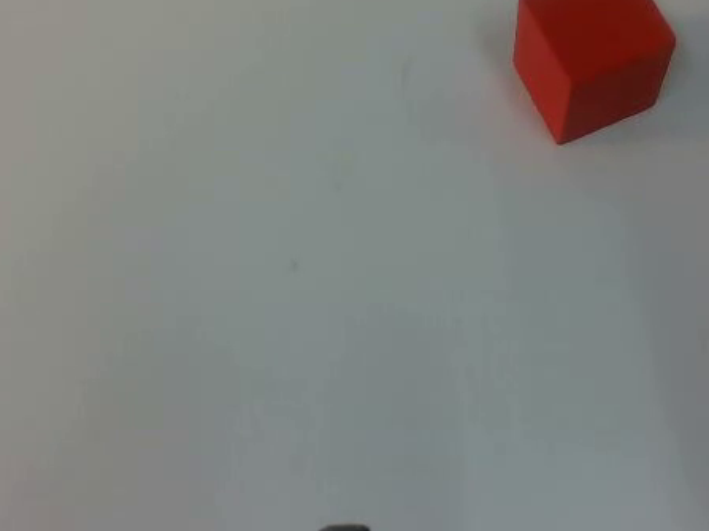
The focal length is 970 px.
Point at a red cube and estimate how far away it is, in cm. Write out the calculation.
Pixel: (594, 45)
Edges: (520, 77), (663, 17)
Apparent span = √((663 - 520)² + (77 - 17)²) = 155 px
Actual span ≈ 6.7 cm
Distance = focal length × actual span / apparent span = 970 × 6.7 / 155 = 41.9 cm
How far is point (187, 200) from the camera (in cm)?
42.9
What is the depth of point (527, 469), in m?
0.38
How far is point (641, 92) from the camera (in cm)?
41.4
